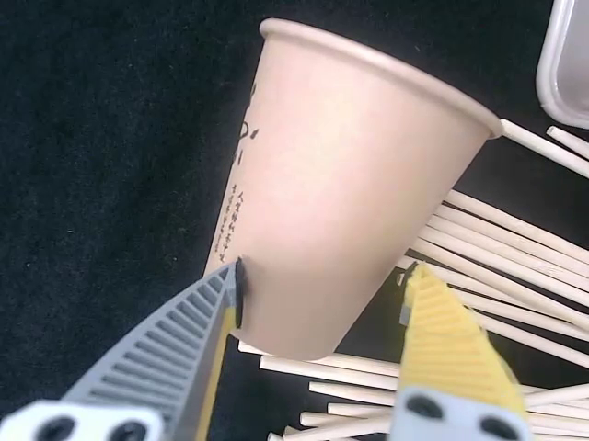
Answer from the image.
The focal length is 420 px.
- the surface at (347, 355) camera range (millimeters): 178
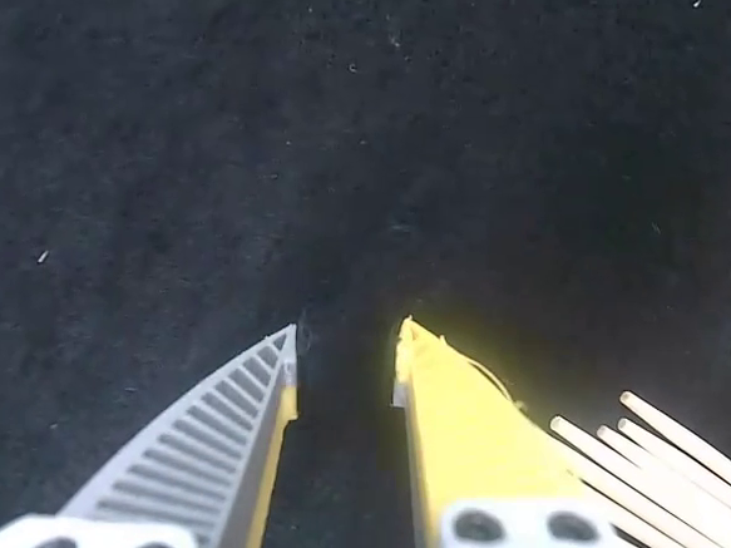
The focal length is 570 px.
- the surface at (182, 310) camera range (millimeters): 151
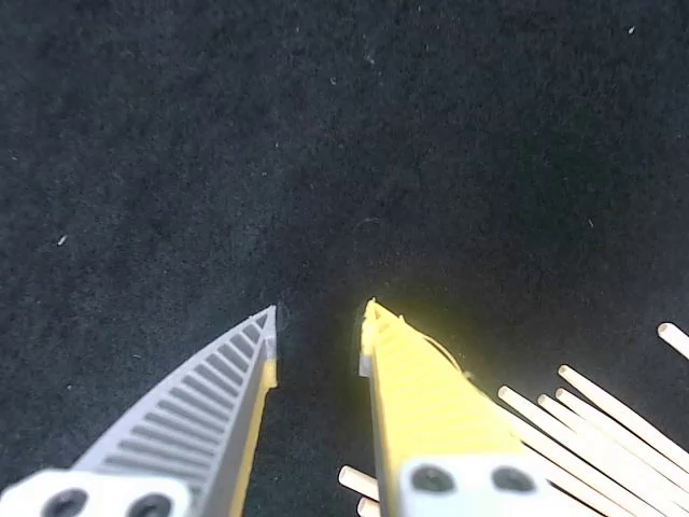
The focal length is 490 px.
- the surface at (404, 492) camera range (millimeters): 74
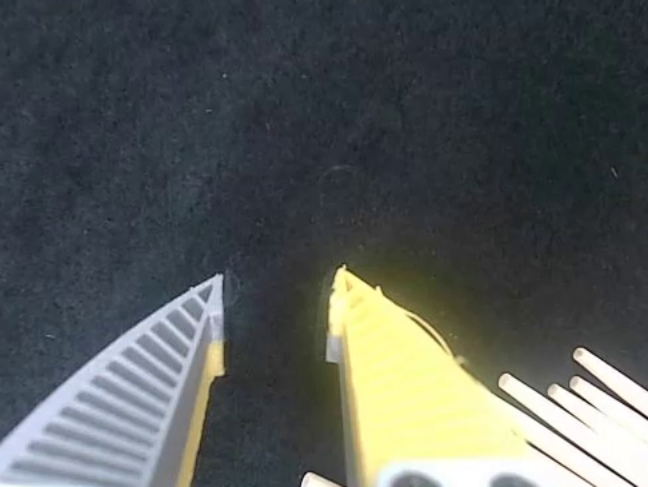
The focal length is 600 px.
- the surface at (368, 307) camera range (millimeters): 123
